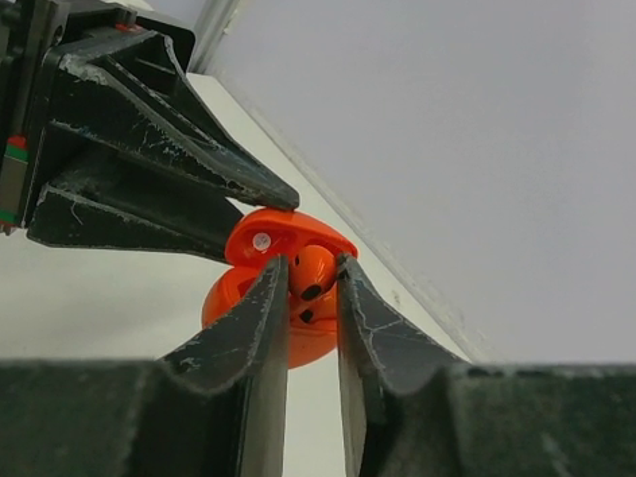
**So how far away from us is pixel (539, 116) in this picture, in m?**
Pixel (539, 116) sits about 0.533 meters away.

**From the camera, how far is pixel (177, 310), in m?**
Roughly 0.416 meters.

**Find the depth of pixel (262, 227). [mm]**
The depth is 160 millimeters.

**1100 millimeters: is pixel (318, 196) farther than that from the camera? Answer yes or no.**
No

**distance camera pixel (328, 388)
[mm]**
445 millimeters, roughly.

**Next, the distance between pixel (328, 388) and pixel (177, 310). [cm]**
Roughly 14.0 centimeters.

